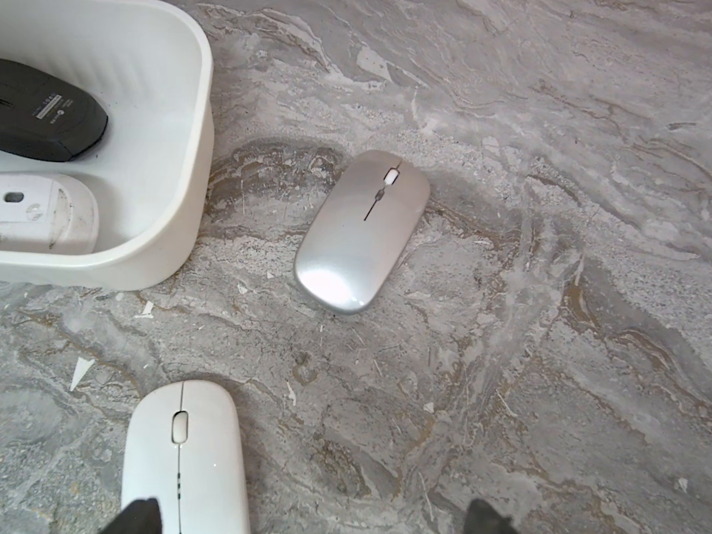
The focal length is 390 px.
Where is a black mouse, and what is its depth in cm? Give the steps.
Position in the image: (27, 113)
Endpoints: (6, 151), (42, 71)
Apparent size = sqrt((42 - 6)^2 + (151 - 71)^2) = 88 px
True size: about 5.8 cm
Depth = focal length * true size / apparent size = 390 * 5.8 / 88 = 25.7 cm
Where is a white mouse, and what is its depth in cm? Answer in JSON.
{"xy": [181, 468], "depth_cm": 19.0}
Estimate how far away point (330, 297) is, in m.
0.24
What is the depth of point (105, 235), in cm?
25.9
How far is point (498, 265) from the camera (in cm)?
25.9
